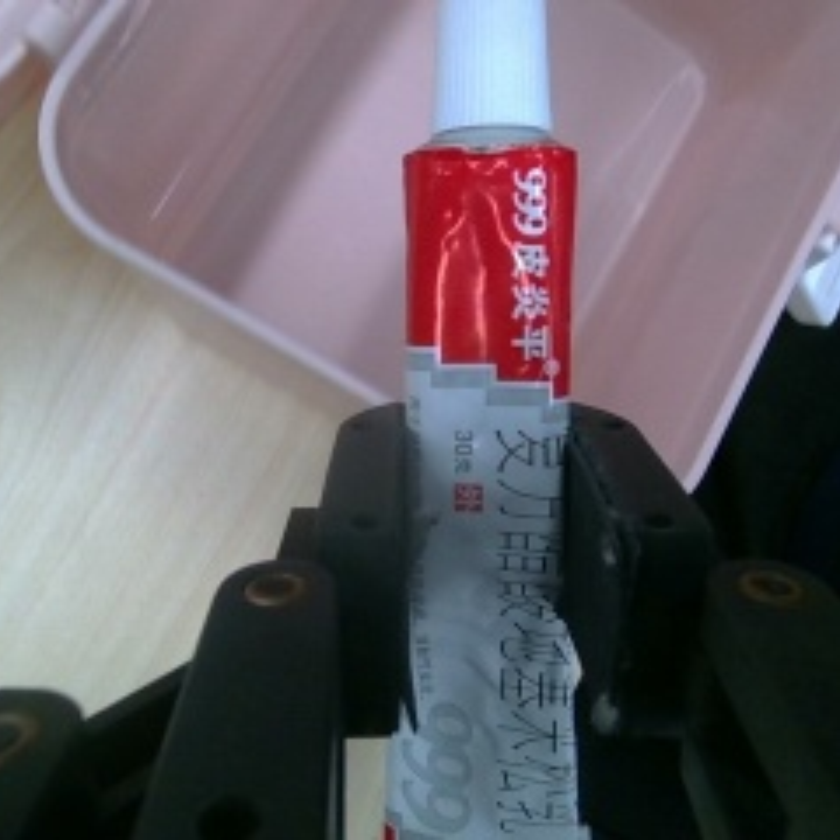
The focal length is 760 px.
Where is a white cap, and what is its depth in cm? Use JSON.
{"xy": [491, 64], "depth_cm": 9.5}
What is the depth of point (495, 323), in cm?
9.4
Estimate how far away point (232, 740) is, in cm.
5.4
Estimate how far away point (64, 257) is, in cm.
26.8
